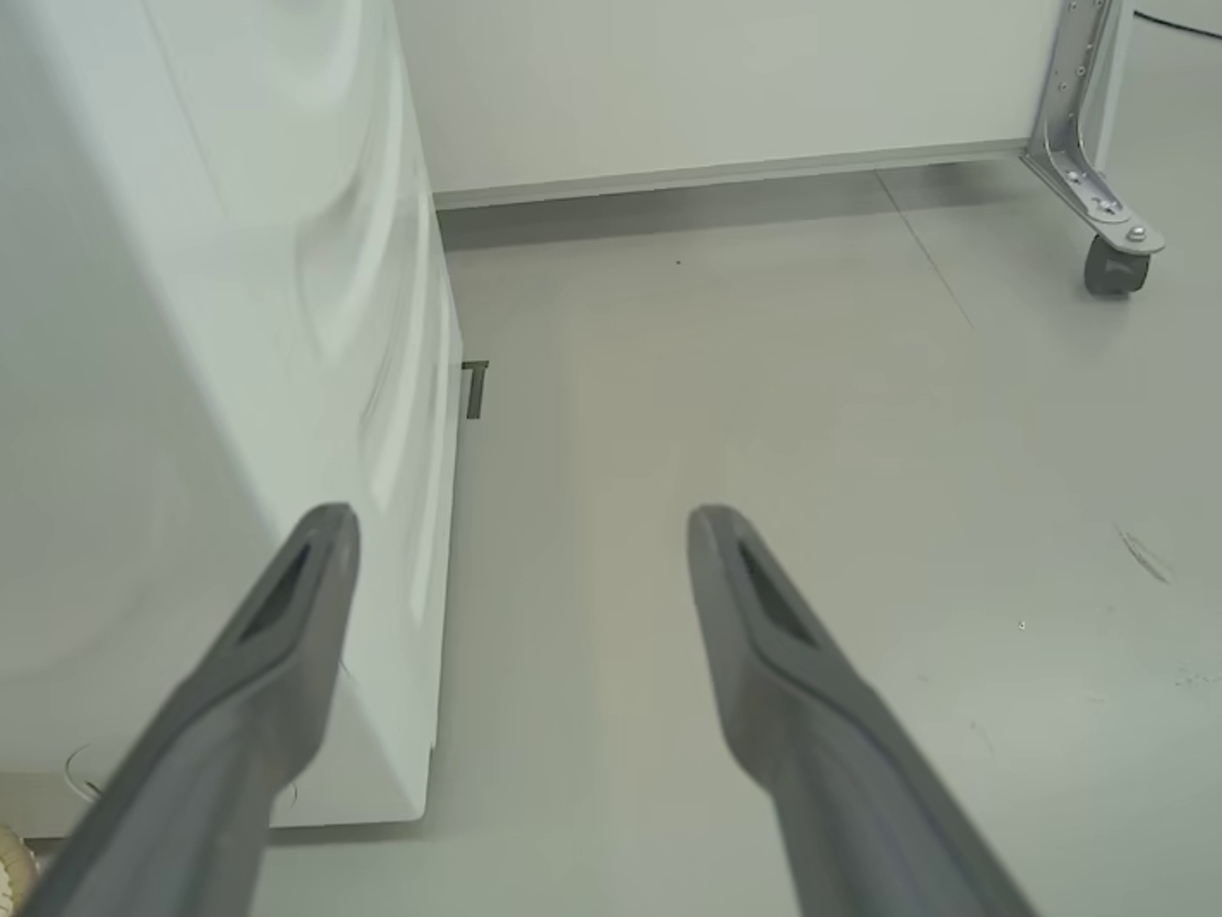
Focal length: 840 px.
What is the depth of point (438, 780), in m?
0.477
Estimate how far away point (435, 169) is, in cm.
77.8
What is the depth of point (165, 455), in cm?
25.5
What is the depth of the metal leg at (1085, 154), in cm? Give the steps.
True span ≈ 23.2 cm
Opposite edges: (1061, 15), (1110, 292)
Span in pixels = sqrt((1110 - 1061)^2 + (292 - 15)^2) = 281 px
Depth = focal length * true span / span in pixels = 840 * 23.2 / 281 = 69.4 cm
